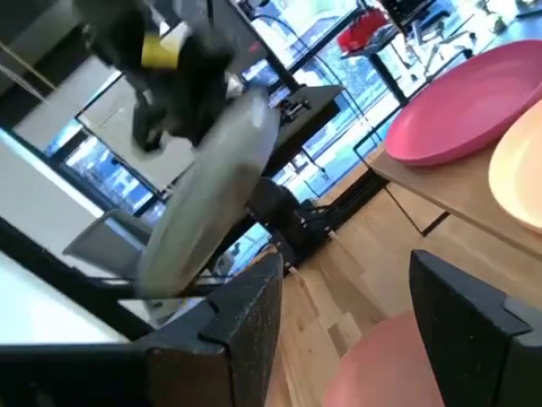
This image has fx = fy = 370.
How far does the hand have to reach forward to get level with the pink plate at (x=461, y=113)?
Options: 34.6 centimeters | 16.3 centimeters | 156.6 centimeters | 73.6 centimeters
34.6 centimeters
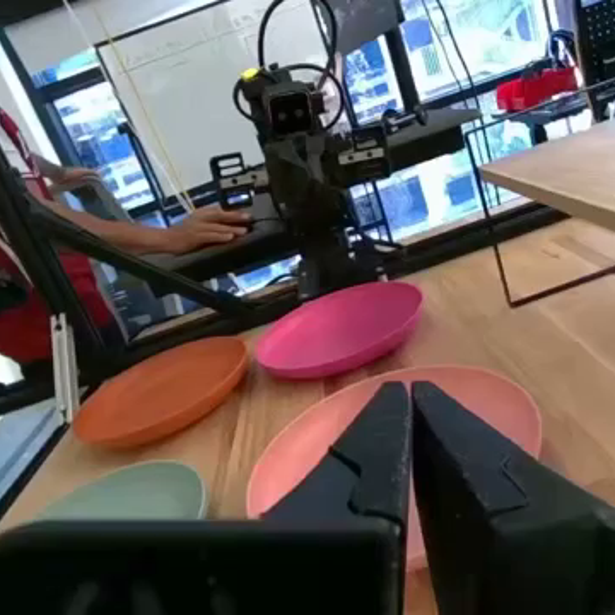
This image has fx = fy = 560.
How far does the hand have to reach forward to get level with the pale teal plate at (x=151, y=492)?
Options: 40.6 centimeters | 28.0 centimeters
28.0 centimeters
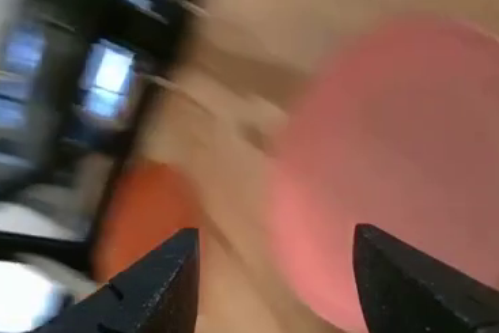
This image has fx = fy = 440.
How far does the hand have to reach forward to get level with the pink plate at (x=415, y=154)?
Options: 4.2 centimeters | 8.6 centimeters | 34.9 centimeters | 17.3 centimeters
17.3 centimeters
